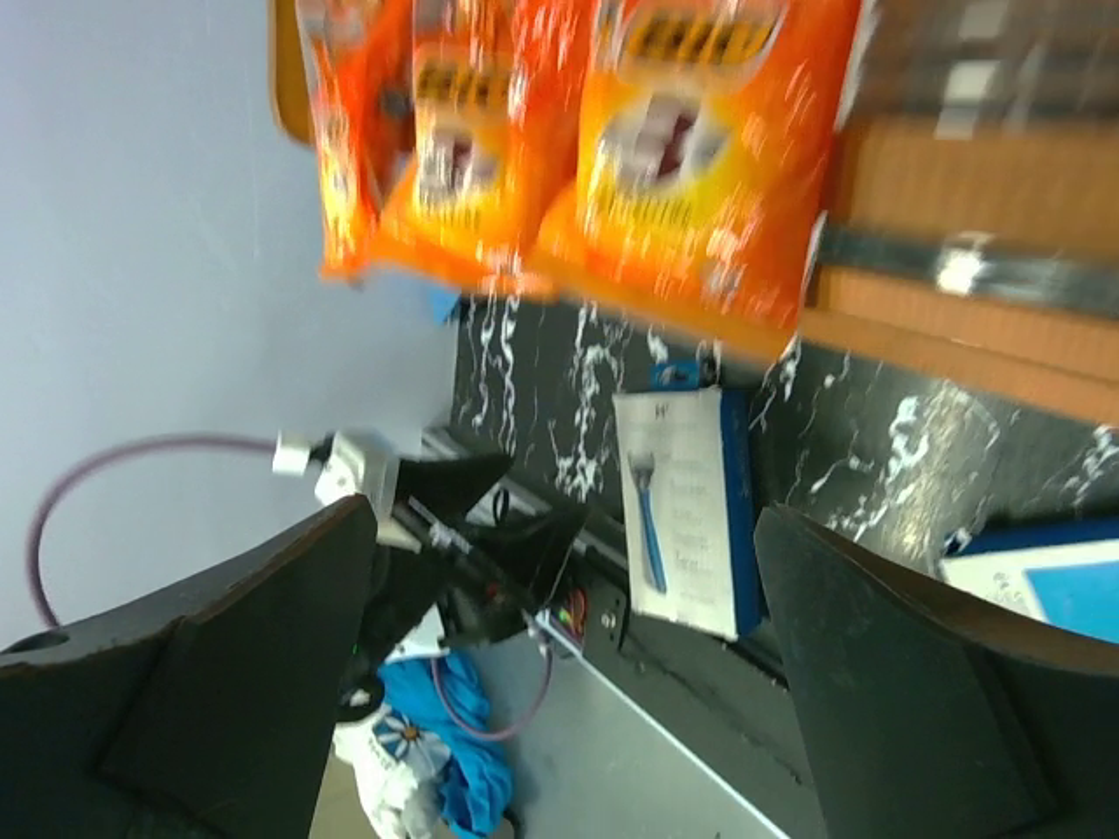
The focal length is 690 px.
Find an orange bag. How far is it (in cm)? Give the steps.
Location: (689, 208)
Opposite edges: (581, 122), (824, 174)
Size in the image = √((824 − 581)² + (174 − 122)²) = 249 px
Physical size ≈ 5.5 cm
Distance = focal length × physical size ÷ size in the image = 690 × 5.5 ÷ 249 = 15.2 cm
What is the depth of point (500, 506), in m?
0.81
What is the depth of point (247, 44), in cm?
63.6
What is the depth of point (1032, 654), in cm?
6.7
